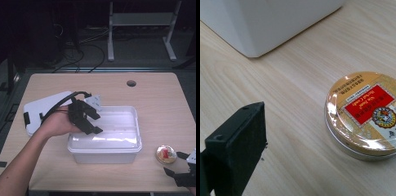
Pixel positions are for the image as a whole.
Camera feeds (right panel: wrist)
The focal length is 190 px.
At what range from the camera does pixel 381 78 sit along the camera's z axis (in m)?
0.153

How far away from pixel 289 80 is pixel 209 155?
131mm

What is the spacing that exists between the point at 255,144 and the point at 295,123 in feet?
0.262

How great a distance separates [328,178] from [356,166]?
23mm

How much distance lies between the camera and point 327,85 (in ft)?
0.602

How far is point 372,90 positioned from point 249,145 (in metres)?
0.107

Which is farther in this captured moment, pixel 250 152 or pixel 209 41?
pixel 209 41

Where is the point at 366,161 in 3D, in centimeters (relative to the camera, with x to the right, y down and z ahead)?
(5.2, 4.9, 14.0)

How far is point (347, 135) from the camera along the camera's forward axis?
12.8 cm

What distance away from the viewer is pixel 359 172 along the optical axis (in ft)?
0.445

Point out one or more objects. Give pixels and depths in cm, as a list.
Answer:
- tin (369, 114): 13.5 cm

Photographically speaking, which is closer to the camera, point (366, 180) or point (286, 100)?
point (366, 180)

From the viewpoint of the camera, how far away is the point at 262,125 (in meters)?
0.094

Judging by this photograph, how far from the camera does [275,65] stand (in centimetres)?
20.3

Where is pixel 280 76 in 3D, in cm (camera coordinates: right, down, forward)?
(-1.7, -2.2, 19.4)

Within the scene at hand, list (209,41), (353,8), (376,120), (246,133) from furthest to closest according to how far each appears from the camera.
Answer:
(353,8) > (209,41) > (376,120) > (246,133)

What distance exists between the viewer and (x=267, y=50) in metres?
0.204

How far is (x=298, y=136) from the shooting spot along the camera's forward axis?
15.6 cm
